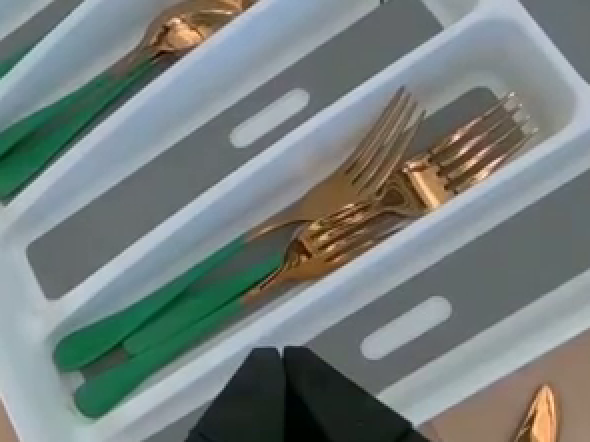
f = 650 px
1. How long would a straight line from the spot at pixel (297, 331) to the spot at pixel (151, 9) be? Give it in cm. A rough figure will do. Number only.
18
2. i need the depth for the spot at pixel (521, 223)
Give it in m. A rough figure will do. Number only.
0.29
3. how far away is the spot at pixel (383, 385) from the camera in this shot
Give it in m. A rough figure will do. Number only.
0.29
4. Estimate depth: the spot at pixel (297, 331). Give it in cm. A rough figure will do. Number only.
29
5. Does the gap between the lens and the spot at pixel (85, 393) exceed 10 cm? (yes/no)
yes
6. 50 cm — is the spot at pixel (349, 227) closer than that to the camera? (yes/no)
yes
